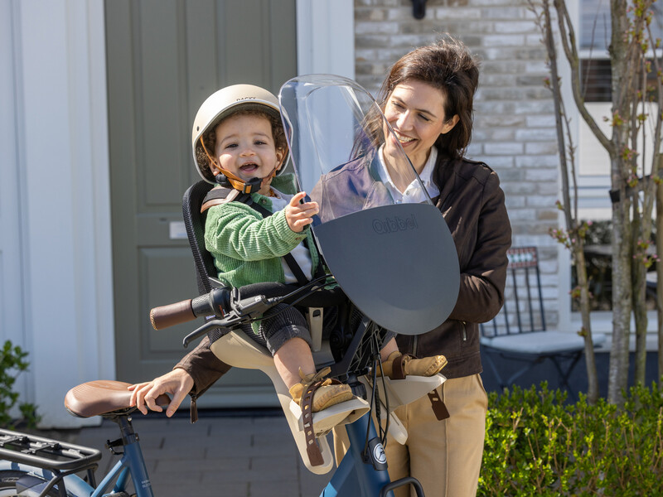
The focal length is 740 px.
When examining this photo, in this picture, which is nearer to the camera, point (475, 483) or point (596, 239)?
point (475, 483)

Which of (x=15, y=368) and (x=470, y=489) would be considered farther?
(x=15, y=368)

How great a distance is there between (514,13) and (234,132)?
12.6 feet

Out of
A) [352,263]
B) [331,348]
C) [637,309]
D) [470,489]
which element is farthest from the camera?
[637,309]

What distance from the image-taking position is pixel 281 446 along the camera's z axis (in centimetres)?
433

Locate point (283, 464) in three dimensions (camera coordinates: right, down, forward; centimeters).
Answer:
(-27, 120, 407)

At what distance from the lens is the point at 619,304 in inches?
130

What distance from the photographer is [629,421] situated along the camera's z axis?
2805 millimetres

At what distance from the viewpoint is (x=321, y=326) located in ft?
5.49

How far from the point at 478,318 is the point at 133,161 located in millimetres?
3353

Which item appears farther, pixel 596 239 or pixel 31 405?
pixel 596 239

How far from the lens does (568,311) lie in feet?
17.9

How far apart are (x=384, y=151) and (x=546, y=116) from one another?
3.85 metres

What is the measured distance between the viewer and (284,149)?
6.37 feet

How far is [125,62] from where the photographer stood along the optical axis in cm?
469

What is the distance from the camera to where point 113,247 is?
15.7 ft

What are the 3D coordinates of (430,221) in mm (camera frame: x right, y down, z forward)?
(203, -55, 1510)

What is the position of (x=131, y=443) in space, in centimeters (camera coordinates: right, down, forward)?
(-59, 57, 216)

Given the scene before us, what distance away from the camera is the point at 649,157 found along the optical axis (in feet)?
19.0

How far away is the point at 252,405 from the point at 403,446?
2.94 m

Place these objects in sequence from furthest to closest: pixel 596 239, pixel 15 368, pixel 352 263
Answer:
pixel 596 239, pixel 15 368, pixel 352 263

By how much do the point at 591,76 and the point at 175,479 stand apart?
4.28m

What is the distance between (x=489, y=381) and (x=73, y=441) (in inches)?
107
